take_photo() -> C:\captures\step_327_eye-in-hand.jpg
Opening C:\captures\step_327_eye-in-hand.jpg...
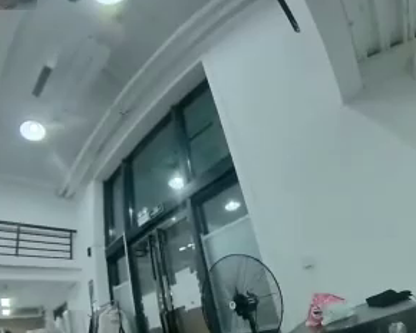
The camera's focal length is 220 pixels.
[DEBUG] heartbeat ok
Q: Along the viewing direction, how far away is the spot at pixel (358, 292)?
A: 1.12 metres
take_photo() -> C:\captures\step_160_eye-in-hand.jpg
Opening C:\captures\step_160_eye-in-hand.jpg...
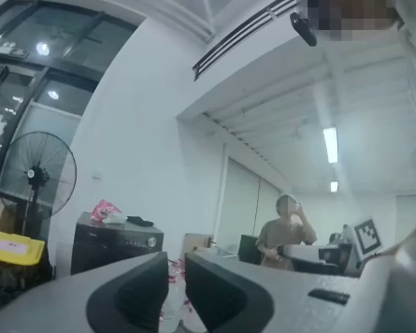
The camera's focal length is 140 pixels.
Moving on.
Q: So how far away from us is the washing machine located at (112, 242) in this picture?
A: 0.64 metres
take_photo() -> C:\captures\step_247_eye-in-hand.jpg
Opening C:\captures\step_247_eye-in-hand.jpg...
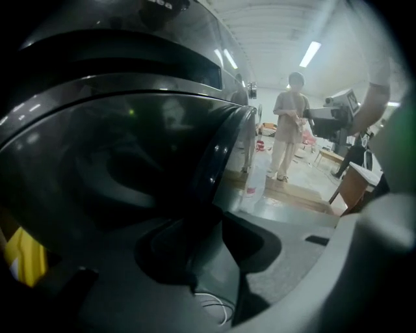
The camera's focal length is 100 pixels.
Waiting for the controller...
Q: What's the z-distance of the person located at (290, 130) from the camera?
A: 1.08 metres
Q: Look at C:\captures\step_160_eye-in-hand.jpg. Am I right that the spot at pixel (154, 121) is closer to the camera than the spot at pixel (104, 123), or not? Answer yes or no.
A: no
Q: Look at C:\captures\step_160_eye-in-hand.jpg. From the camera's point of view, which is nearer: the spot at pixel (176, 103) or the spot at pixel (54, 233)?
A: the spot at pixel (54, 233)
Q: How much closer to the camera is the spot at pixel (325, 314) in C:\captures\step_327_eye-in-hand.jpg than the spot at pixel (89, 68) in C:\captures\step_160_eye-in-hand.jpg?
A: 0.72 metres
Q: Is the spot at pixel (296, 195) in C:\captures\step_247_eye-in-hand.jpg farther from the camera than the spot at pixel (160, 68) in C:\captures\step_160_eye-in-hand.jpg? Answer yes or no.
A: no
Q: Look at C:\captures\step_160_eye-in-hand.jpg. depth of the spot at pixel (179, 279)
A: 0.90 metres
